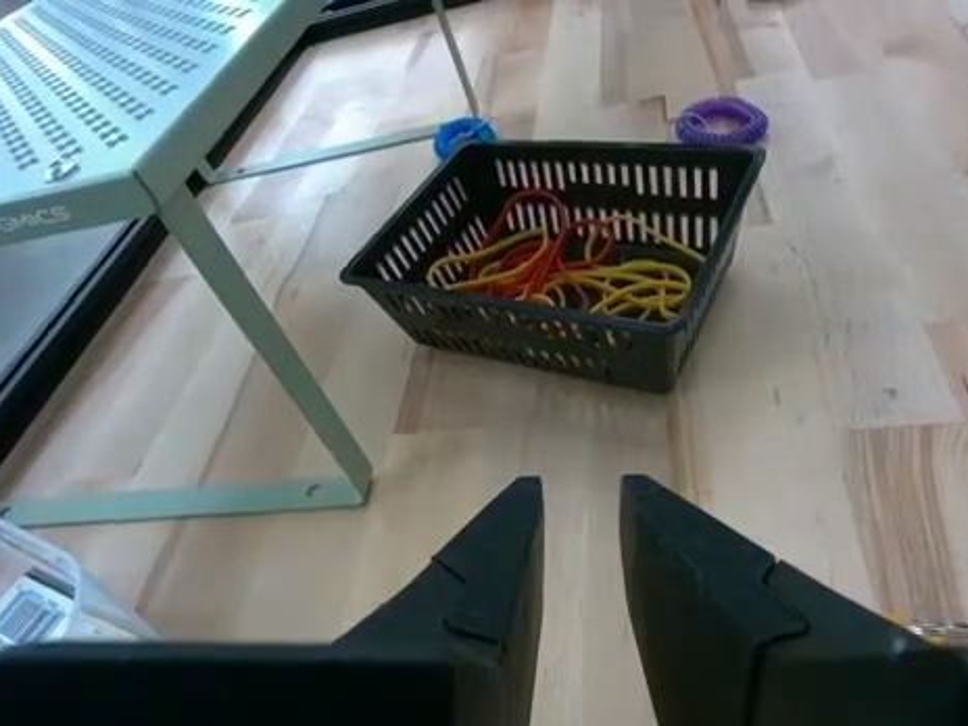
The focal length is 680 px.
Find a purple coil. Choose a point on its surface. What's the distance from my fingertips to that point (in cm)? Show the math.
Where the fingertips would meet: pixel (583, 499), depth: about 11.0 cm
Purple coil: pixel (727, 107), depth: about 39.9 cm
Forward = object depth - fingertip depth = 39.9 - 11.0 = 28.9 cm
Right of the fingertips: about 11.2 cm
Down from the fingertips: about -18.2 cm
Distance = sqrt(forward^2 + right^2 + down^2) = sqrt(28.9^2 + 11.2^2 + (-18.2)^2) = 35.9 cm
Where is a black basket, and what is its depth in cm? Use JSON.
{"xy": [679, 186], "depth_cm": 30.0}
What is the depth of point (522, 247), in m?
0.347
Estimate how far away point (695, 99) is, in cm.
42.8
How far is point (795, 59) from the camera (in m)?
0.428
